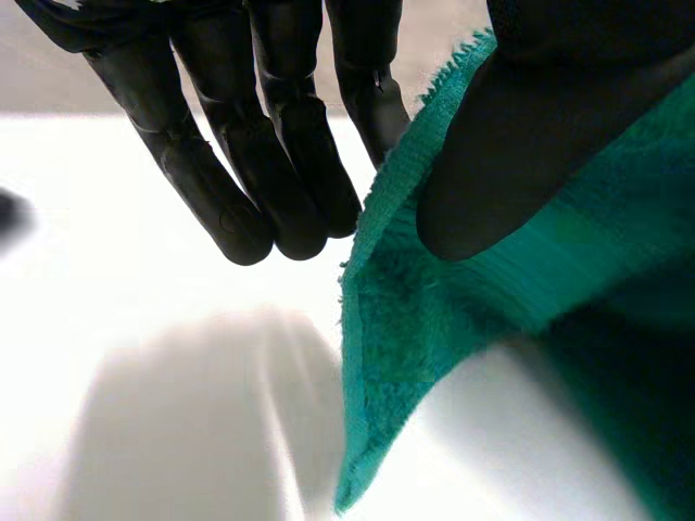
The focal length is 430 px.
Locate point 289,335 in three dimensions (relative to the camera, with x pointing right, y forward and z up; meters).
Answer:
(-0.043, 0.310, -0.052)

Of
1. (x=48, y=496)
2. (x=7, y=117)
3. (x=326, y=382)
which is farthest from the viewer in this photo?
(x=7, y=117)

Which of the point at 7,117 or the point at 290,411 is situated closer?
the point at 290,411

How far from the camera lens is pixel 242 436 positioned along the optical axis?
25.0 cm

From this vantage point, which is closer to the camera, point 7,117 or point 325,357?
point 325,357

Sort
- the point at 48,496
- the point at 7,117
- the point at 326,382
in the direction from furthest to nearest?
1. the point at 7,117
2. the point at 326,382
3. the point at 48,496

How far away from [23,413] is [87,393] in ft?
0.101

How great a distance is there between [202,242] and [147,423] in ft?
0.556

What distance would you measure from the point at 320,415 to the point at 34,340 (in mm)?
187

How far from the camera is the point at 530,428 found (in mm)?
271

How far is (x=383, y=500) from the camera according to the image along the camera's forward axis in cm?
22.4

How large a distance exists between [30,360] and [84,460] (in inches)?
3.02

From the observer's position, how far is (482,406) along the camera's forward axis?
0.911 feet

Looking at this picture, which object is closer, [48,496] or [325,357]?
[48,496]

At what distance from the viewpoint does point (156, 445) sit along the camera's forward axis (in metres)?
0.237

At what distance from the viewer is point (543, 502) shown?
9.32 inches

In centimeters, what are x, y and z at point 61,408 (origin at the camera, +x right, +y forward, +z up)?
(-16.3, 23.9, -8.2)

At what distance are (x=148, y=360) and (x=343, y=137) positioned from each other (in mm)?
417

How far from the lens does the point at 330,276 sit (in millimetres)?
367

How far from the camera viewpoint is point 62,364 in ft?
0.848

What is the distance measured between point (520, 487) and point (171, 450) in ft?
0.650

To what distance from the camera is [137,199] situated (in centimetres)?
40.8

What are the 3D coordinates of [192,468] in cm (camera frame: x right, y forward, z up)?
(-8.5, 23.1, -11.2)
